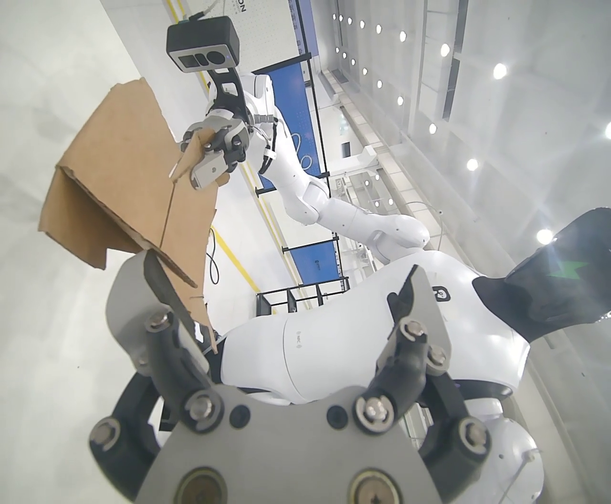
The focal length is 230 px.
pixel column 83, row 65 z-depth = 0.34 m
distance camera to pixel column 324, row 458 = 0.05 m
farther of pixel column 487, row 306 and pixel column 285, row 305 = pixel column 285, row 305
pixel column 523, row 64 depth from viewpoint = 2.66 m
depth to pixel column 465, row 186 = 4.20 m
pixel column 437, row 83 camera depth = 4.05 m
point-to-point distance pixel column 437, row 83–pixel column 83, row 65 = 5.65 m
